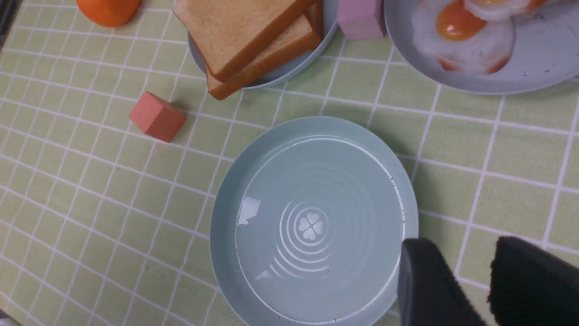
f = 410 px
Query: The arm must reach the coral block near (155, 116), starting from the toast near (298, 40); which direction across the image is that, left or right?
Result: left
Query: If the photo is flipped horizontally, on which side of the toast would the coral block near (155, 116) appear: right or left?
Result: right
